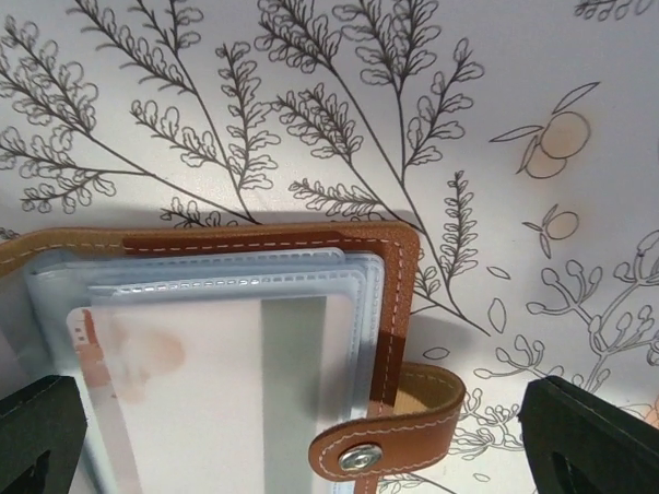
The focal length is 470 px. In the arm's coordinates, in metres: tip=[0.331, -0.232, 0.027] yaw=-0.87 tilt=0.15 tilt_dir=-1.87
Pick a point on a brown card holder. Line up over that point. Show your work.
Brown card holder: at (393, 442)
Spot straight below the gripper: (300, 365)
Gap right in the image: about 0.018 m
Gap up in the image: about -0.013 m
Image right, in the arm's axes = (cos(yaw), sin(yaw)) = (cos(-0.87), sin(-0.87)) = (0.645, -0.764)
Image up, in the arm's axes = (-sin(yaw), cos(yaw)) = (0.764, 0.645)
Move = gap right * image right + gap up * image up = 0.018 * (0.645, -0.764) + (-0.013) * (0.764, 0.645) = (0.002, -0.022) m
Goal = tip + move = (0.331, -0.232) + (0.002, -0.022) = (0.333, -0.254) m
Distance to move = sqrt(0.002^2 + (-0.022)^2) = 0.022 m
Lined up already (within 0.02 m)? 0.022 >= 0.02, so no
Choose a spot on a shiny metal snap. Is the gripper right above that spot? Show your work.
Shiny metal snap: at (359, 458)
Spot straight below the gripper: (300, 365)
Gap right in the image: about 0.011 m
Gap up in the image: about -0.015 m
Image right, in the arm's axes = (cos(yaw), sin(yaw)) = (cos(-0.87), sin(-0.87)) = (0.645, -0.764)
Image up, in the arm's axes = (-sin(yaw), cos(yaw)) = (0.764, 0.645)
Move = gap right * image right + gap up * image up = 0.011 * (0.645, -0.764) + (-0.015) * (0.764, 0.645) = (-0.004, -0.018) m
Goal = tip + move = (0.331, -0.232) + (-0.004, -0.018) = (0.327, -0.250) m
Distance to move = sqrt((-0.004)^2 + (-0.018)^2) = 0.018 m
Lined up (within 0.02 m)? 0.018 < 0.02, so yes
